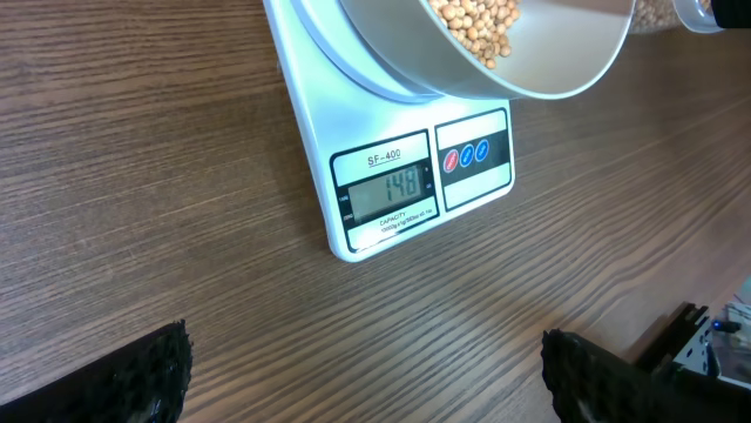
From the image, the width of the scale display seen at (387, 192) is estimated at 2 centimetres.
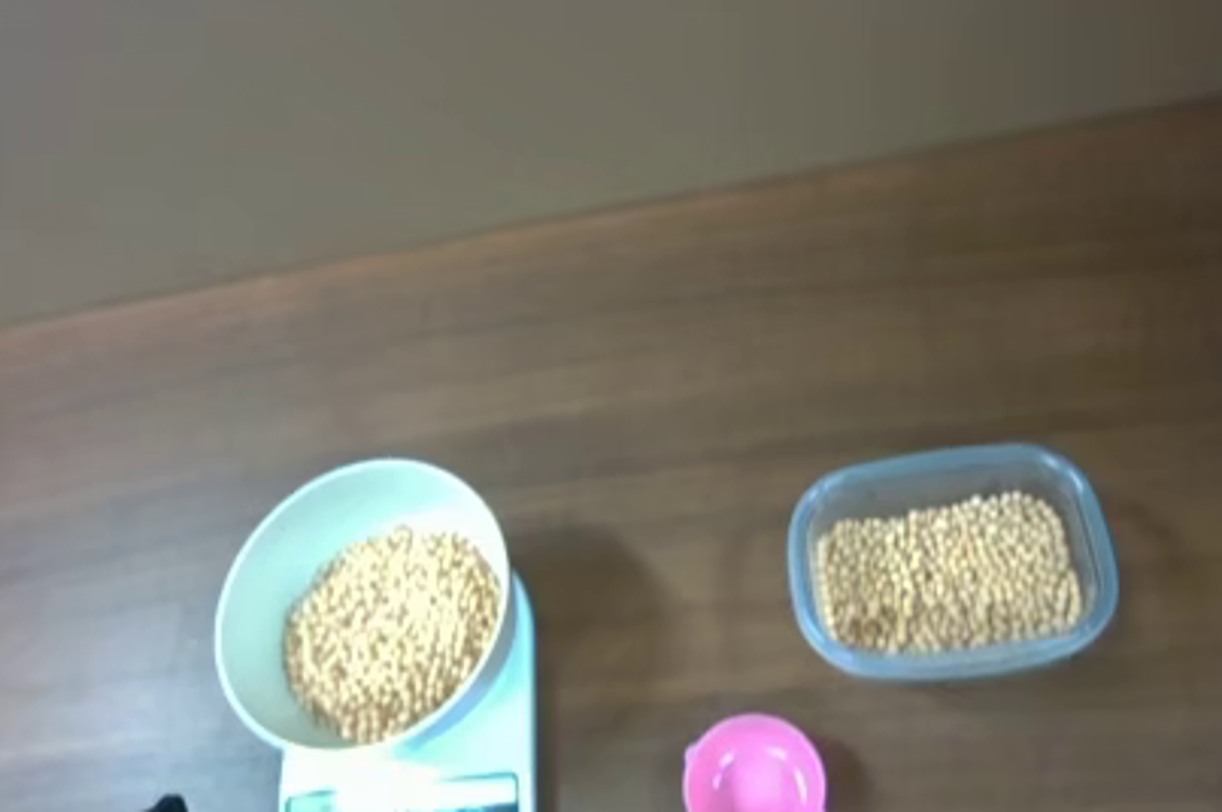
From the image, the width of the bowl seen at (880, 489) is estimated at 16 centimetres.
